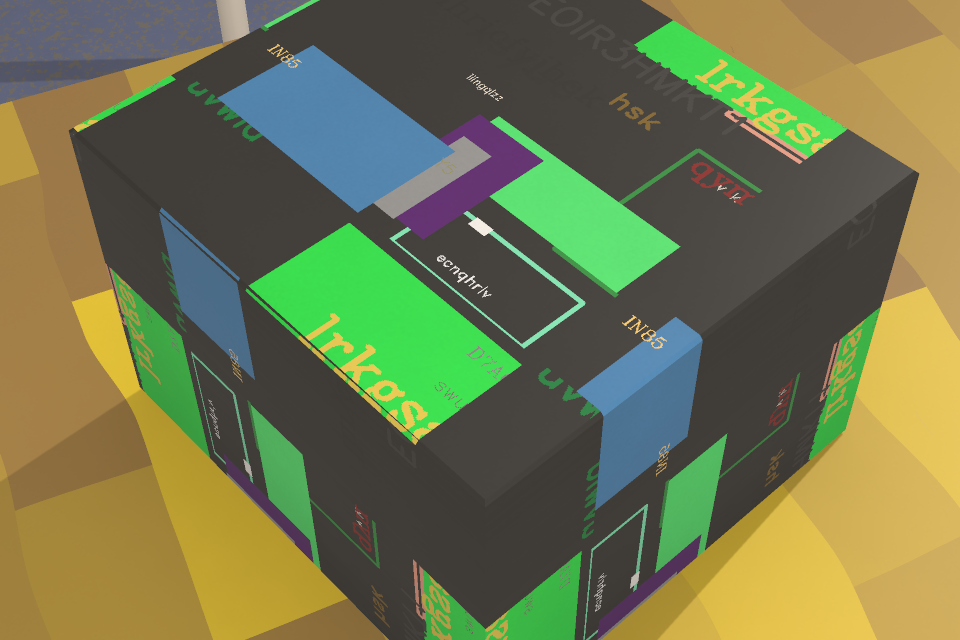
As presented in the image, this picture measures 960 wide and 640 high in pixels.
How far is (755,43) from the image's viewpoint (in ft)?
1.514

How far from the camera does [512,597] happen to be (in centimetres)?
28.1

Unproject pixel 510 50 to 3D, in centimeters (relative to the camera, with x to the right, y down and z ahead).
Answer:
(0.6, -5.7, 32.6)

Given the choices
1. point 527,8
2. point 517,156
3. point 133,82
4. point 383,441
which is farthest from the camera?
point 133,82

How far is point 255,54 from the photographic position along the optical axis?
326 mm

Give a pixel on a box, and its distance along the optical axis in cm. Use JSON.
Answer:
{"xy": [493, 294], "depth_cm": 28.0}

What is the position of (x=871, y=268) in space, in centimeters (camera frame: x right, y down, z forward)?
(8.0, -1.1, 31.4)

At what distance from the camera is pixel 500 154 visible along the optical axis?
305mm

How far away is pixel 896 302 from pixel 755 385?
0.337 ft

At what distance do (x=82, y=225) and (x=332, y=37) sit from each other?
0.386 ft

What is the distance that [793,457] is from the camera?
349 millimetres

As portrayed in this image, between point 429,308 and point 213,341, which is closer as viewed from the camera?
point 429,308

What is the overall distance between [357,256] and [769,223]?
0.258ft

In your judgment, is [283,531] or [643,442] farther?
[283,531]

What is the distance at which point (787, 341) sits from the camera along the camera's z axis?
30.4 cm

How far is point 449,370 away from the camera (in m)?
0.269

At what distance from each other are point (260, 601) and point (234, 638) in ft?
0.034

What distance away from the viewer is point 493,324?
27.6 centimetres
